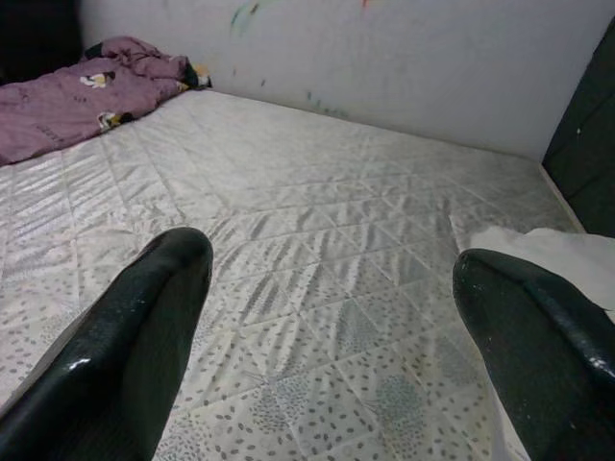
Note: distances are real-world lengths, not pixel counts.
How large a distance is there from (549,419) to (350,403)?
1.459ft

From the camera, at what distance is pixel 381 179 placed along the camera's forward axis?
3.364ft

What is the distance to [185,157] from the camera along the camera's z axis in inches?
38.62

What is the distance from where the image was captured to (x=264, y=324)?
0.560m

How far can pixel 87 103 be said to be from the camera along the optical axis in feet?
3.750

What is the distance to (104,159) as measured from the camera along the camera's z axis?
3.011 feet

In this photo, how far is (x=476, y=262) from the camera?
0.304 ft

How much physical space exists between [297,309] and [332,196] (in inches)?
14.97

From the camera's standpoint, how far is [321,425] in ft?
1.462

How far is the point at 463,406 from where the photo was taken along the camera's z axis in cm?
49.5

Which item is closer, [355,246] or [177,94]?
[355,246]

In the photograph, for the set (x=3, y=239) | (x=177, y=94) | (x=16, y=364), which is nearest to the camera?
(x=16, y=364)

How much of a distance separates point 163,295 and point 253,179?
875mm

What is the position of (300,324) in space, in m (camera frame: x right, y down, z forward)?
(-0.014, 0.137, 0.569)

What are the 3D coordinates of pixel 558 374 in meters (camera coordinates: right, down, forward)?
(0.041, 0.024, 0.064)

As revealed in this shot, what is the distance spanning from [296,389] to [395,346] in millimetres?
164

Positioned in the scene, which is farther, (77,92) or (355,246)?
(77,92)

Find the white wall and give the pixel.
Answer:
(385, 58)
